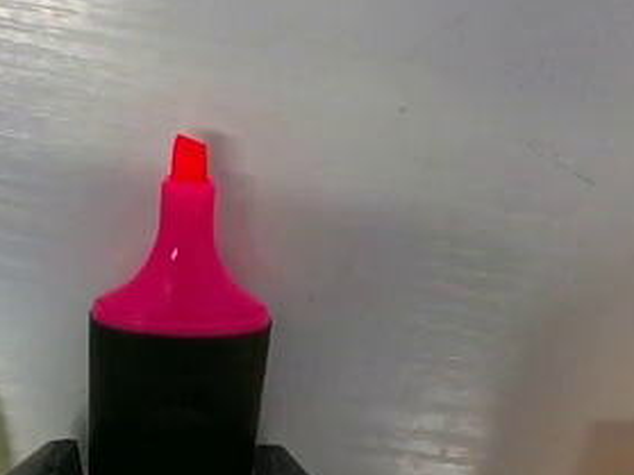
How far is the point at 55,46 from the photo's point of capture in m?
0.130

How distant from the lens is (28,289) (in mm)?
138

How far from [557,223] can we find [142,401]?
71 millimetres

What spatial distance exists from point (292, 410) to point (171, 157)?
47mm

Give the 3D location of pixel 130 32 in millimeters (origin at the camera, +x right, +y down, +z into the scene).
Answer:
(-27, -30, 131)

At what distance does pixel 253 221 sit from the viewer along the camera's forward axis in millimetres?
141

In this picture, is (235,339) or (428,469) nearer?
(235,339)

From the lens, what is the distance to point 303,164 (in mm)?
140

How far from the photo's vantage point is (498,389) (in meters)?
0.154

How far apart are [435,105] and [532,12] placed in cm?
1.9

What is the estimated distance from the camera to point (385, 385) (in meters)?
0.151

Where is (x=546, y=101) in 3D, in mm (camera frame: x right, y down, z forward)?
(34, -20, 143)

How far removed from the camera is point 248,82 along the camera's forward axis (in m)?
0.136

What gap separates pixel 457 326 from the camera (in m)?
0.150

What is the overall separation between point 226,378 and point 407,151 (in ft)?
0.145

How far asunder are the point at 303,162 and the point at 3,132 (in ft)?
0.150

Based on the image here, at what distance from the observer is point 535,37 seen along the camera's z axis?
140mm

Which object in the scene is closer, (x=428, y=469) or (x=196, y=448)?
(x=196, y=448)

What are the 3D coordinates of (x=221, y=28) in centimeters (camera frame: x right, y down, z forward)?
(-1.4, -3.0, 13.3)
